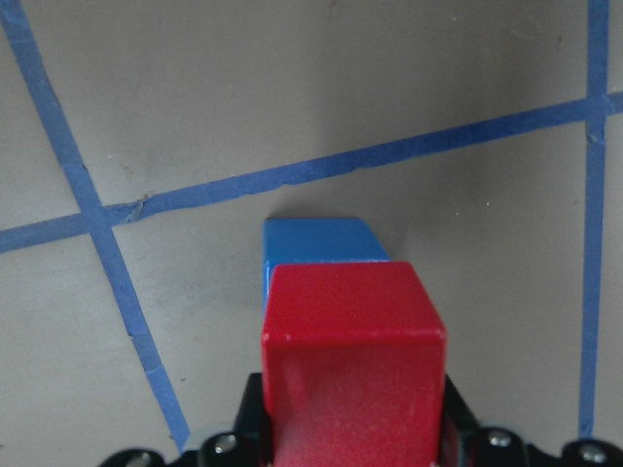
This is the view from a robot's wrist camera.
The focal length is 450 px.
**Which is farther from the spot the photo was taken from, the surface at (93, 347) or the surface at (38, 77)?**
The surface at (93, 347)

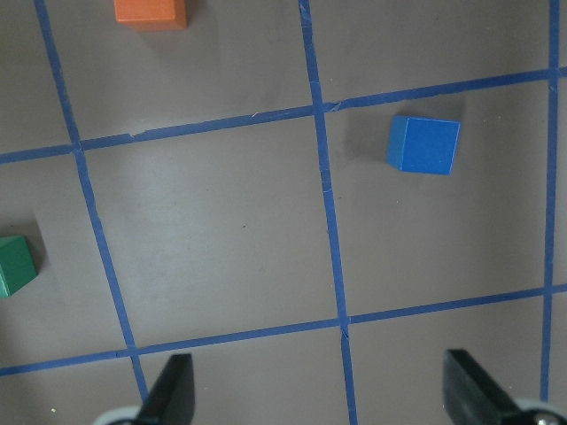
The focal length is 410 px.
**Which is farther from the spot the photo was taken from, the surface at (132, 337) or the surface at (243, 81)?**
The surface at (132, 337)

